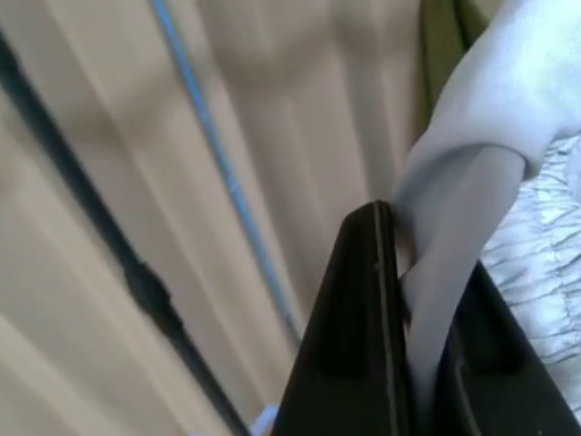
checking depth order, pixel <37, 261> or pixel <324, 78> nearer the camera?
[A] pixel <324, 78>
[B] pixel <37, 261>
A
Please report the distance between the lens and pixel <412, 33>.
[A] 62.9 centimeters
[B] 97.0 centimeters
A
How much distance lies between pixel <37, 261> and pixel <221, 218>, point to point?
[A] 55.5 centimeters
[B] 111.7 centimeters
[C] 27.6 centimeters
C
